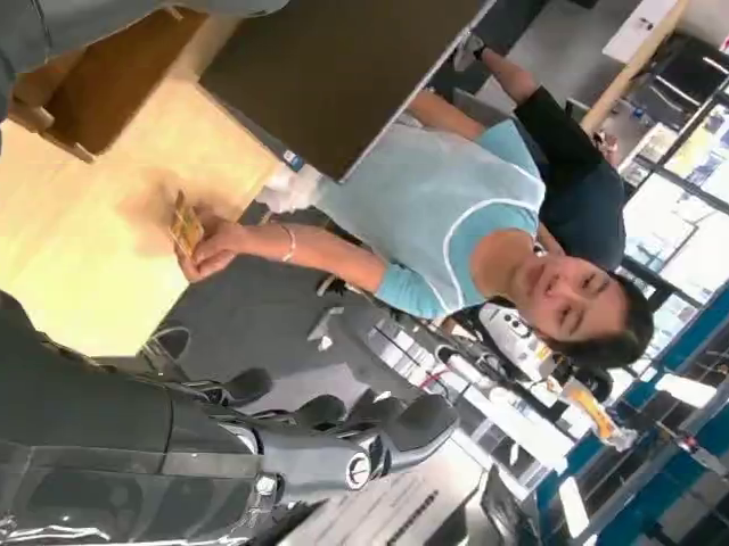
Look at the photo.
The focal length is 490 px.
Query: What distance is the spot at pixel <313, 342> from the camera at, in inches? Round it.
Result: Around 155 in
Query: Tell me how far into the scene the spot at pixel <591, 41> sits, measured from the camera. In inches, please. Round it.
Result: Around 103 in
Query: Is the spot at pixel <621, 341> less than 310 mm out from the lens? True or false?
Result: False
